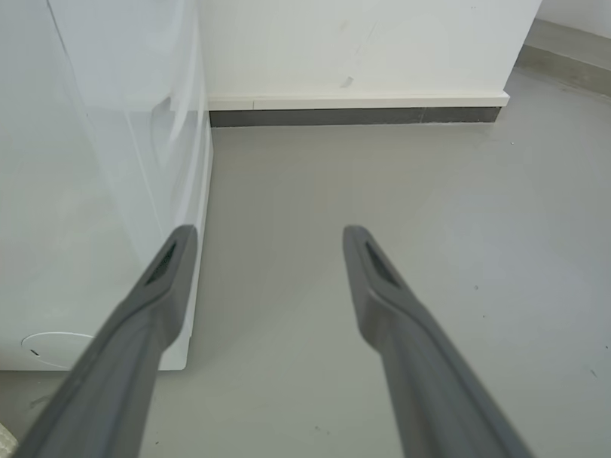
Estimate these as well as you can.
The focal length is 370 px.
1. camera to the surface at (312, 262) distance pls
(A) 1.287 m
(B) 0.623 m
(B) 0.623 m
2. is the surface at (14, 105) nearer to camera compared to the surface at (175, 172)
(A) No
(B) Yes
(B) Yes
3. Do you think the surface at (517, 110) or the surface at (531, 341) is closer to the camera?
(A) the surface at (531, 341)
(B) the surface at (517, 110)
(A) the surface at (531, 341)
